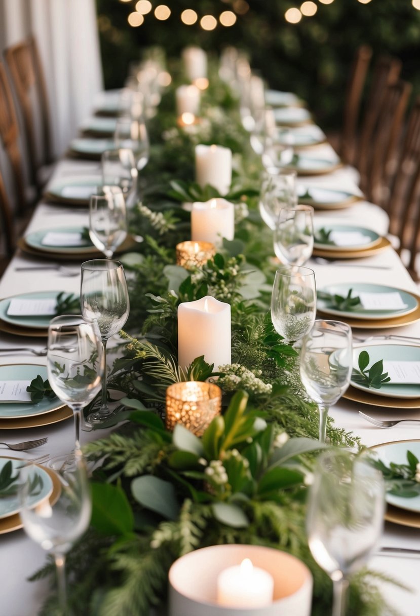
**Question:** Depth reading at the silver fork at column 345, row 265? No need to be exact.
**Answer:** The depth is 2.2 m.

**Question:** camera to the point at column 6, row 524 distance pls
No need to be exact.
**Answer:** Its depth is about 1.4 m.

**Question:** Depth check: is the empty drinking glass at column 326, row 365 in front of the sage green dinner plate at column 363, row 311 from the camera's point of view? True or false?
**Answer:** True.

